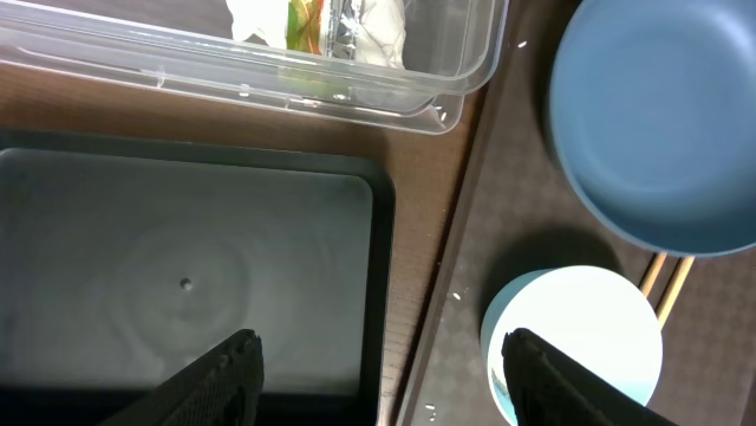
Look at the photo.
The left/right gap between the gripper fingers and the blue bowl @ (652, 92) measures 21cm right.
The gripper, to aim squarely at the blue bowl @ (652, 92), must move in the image up.
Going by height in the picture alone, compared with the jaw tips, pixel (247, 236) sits higher.
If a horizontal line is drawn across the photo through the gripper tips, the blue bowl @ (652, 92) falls above it.
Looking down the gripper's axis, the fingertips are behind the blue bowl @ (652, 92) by 23cm.
